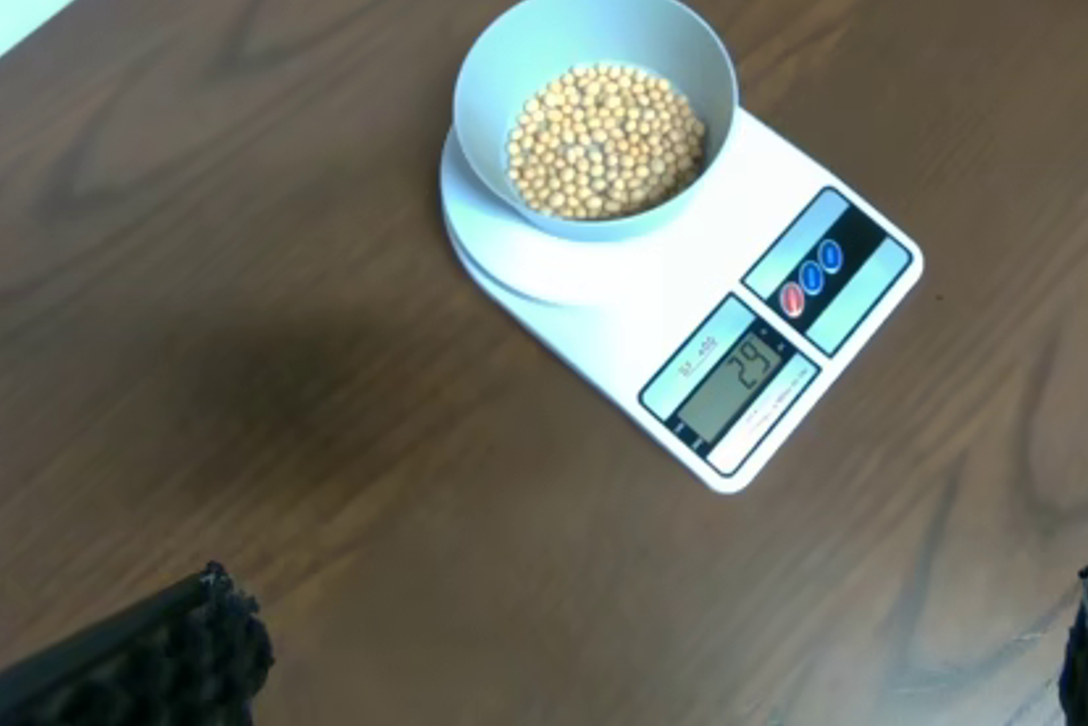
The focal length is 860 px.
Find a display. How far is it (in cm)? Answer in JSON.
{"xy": [747, 366], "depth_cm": 39.2}
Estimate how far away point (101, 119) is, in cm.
46.4
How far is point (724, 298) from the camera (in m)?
0.399
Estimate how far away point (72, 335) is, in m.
0.422
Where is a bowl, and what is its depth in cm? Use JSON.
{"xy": [589, 24], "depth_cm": 39.7}
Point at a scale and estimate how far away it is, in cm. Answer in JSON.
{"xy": [710, 316], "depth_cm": 39.6}
